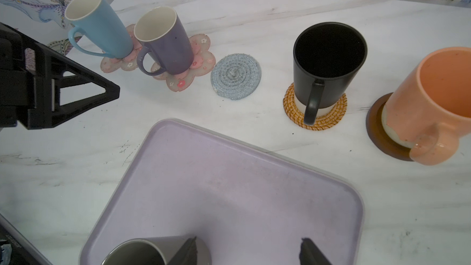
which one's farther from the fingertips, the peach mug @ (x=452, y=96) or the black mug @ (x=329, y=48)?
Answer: the peach mug
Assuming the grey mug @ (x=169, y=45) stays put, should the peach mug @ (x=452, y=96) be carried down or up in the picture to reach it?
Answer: up
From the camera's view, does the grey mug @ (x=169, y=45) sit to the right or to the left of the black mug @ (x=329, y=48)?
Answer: left
